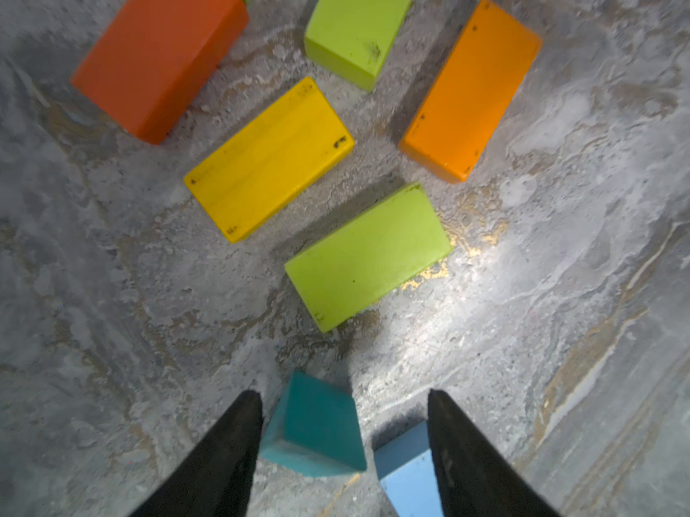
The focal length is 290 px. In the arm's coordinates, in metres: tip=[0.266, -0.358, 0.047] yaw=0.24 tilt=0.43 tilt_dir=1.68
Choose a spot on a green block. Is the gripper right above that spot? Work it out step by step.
Green block: pixel (359, 263)
Spot straight below the gripper: (341, 362)
Offset right in the picture ≈ 0.006 m
Offset up in the picture ≈ 0.044 m
Picture right, in the arm's axes = (cos(yaw), sin(yaw)) = (cos(0.24), sin(0.24)) = (0.971, 0.238)
Picture up, in the arm's axes = (-sin(yaw), cos(yaw)) = (-0.238, 0.971)
Move = offset right × picture right + offset up × picture up = 0.006 × (0.971, 0.238) + 0.044 × (-0.238, 0.971) = (-0.005, 0.044) m
Goal = tip + move = (0.266, -0.358) + (-0.005, 0.044) = (0.261, -0.314) m
Length of the move = √((-0.005)² + 0.044²) = 0.044 m
Lined up (within 0.02 m)? 0.044 ≥ 0.02, so no
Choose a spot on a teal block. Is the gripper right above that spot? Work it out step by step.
Teal block: pixel (313, 442)
Spot straight below the gripper: (341, 362)
Offset right in the picture ≈ -0.011 m
Offset up in the picture ≈ -0.011 m
Picture right, in the arm's axes = (cos(yaw), sin(yaw)) = (cos(0.24), sin(0.24)) = (0.971, 0.238)
Picture up, in the arm's axes = (-sin(yaw), cos(yaw)) = (-0.238, 0.971)
Move = offset right × picture right + offset up × picture up = -0.011 × (0.971, 0.238) + (-0.011) × (-0.238, 0.971) = (-0.008, -0.013) m
Goal = tip + move = (0.266, -0.358) + (-0.008, -0.013) = (0.258, -0.371) m
Length of the move = √((-0.008)² + (-0.013)²) = 0.015 m
Lined up (within 0.02 m)? 0.015 < 0.02, so yes
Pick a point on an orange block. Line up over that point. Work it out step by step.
Orange block: pixel (494, 52)
Spot straight below the gripper: (341, 362)
Offset right in the picture ≈ 0.055 m
Offset up in the picture ≈ 0.117 m
Picture right, in the arm's axes = (cos(yaw), sin(yaw)) = (cos(0.24), sin(0.24)) = (0.971, 0.238)
Picture up, in the arm's axes = (-sin(yaw), cos(yaw)) = (-0.238, 0.971)
Move = offset right × picture right + offset up × picture up = 0.055 × (0.971, 0.238) + 0.117 × (-0.238, 0.971) = (0.026, 0.127) m
Goal = tip + move = (0.266, -0.358) + (0.026, 0.127) = (0.292, -0.231) m
Length of the move = √(0.026² + 0.127²) = 0.130 m
Already lined up (within 0.02 m)? 0.130 ≥ 0.02, so no
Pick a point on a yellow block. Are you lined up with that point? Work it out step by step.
Yellow block: pixel (296, 141)
Spot straight below the gripper: (341, 362)
Offset right in the picture ≈ -0.018 m
Offset up in the picture ≈ 0.086 m
Picture right, in the arm's axes = (cos(yaw), sin(yaw)) = (cos(0.24), sin(0.24)) = (0.971, 0.238)
Picture up, in the arm's axes = (-sin(yaw), cos(yaw)) = (-0.238, 0.971)
Move = offset right × picture right + offset up × picture up = -0.018 × (0.971, 0.238) + 0.086 × (-0.238, 0.971) = (-0.038, 0.079) m
Goal = tip + move = (0.266, -0.358) + (-0.038, 0.079) = (0.228, -0.279) m
Length of the move = √((-0.038)² + 0.079²) = 0.088 m
Lined up (within 0.02 m)? 0.088 ≥ 0.02, so no
